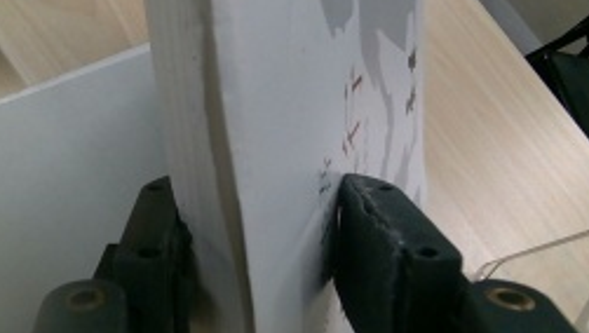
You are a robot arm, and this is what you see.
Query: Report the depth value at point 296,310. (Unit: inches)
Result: Approximately 3.6in.
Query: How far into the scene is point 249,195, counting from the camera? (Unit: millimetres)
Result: Approximately 75mm.
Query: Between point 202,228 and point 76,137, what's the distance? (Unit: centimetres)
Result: Approximately 16.0cm.
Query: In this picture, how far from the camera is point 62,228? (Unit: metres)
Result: Approximately 0.196m.
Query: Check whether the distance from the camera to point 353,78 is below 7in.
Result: Yes.
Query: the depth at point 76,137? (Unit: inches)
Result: Approximately 8.5in.
